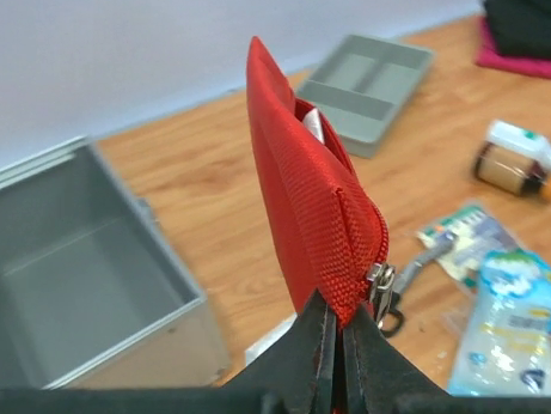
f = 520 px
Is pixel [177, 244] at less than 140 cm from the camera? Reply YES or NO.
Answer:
YES
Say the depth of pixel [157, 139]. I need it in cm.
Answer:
~72.5 cm
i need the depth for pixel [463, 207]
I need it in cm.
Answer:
~56.9 cm
